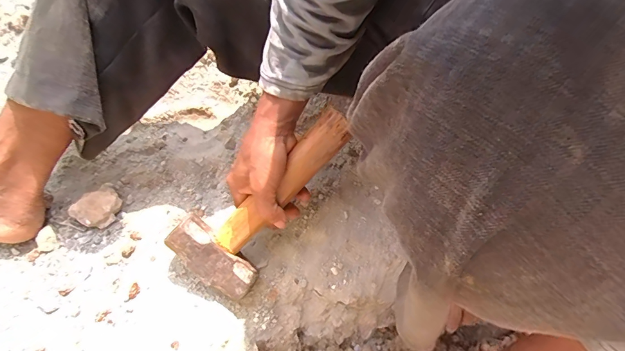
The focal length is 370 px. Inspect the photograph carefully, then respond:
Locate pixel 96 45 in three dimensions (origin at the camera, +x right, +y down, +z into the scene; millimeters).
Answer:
(-221, -132, 378)

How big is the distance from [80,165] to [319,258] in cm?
36.0

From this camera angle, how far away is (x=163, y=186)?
521 mm

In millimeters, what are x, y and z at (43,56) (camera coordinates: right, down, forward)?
(-253, -112, 348)

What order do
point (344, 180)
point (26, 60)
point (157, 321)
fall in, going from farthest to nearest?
point (344, 180) → point (157, 321) → point (26, 60)

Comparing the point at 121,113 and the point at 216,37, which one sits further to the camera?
the point at 121,113

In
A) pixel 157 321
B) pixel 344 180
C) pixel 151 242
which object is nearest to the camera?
pixel 157 321

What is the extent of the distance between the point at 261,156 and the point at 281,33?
0.405 ft

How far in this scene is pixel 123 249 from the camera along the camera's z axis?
45.9 centimetres

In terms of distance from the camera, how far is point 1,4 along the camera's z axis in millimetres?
625

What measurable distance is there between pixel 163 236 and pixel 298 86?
0.872 feet

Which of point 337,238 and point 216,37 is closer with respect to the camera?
point 216,37

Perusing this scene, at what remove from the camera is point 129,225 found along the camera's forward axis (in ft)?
1.563

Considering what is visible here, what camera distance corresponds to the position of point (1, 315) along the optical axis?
413 millimetres

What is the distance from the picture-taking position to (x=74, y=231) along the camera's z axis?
46.7cm

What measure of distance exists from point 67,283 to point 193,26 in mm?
331

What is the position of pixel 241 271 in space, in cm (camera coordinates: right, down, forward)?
(-8.1, 11.0, 42.1)

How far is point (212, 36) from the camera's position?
39.0 cm

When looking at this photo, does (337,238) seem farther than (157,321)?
Yes

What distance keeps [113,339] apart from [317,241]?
0.826ft

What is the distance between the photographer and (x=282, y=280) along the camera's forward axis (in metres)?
0.467

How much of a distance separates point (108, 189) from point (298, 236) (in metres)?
0.266

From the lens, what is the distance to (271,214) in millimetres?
396
